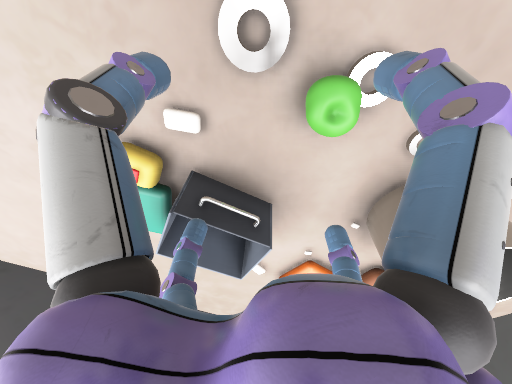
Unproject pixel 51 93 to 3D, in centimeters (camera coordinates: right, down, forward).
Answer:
(-6.1, -2.9, 6.2)

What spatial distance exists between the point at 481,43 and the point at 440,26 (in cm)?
4.7

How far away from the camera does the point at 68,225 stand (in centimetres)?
5.0

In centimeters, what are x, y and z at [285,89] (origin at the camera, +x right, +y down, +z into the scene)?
(3.3, -11.6, 23.4)

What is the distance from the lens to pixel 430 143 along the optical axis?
65mm

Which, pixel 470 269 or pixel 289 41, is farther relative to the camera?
pixel 289 41

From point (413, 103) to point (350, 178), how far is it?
0.767 feet

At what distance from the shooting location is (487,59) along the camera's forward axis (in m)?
0.206

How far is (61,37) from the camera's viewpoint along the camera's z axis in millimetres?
215

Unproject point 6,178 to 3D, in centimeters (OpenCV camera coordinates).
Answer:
(-42.0, -2.3, 34.8)

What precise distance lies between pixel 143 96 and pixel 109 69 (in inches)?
0.61

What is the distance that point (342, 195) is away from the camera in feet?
1.076

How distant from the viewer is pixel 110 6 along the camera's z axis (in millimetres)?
197

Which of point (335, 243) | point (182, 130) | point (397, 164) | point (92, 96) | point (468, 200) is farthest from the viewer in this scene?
point (397, 164)

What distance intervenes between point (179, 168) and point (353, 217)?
0.299 metres

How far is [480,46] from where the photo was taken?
0.200m

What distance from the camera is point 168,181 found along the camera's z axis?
331 millimetres

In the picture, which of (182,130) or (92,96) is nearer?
(92,96)

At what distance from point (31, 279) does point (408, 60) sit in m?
1.199

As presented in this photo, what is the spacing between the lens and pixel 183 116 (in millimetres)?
249

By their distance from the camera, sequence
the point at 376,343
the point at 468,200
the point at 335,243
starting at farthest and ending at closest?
the point at 335,243 → the point at 468,200 → the point at 376,343

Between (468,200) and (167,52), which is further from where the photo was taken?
(167,52)

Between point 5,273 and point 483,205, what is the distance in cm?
122.9
